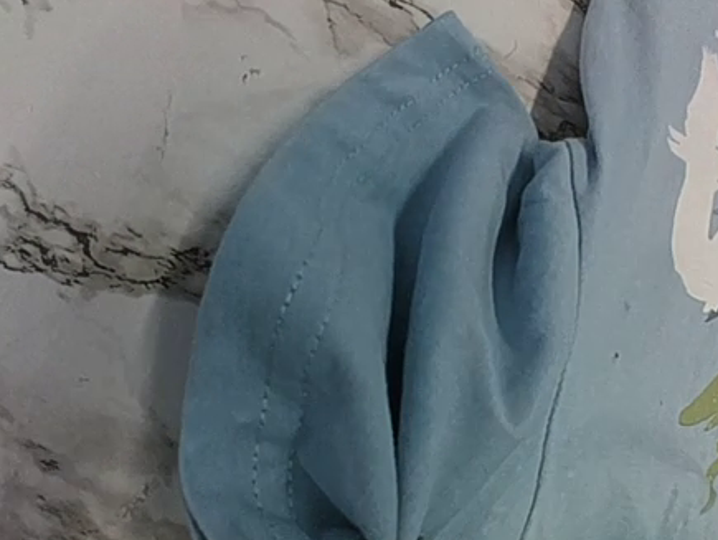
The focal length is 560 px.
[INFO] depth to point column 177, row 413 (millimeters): 120
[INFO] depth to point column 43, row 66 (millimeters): 120
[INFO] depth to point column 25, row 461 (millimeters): 107
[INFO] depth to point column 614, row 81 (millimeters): 166
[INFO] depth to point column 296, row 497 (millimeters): 108
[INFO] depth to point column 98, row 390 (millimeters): 115
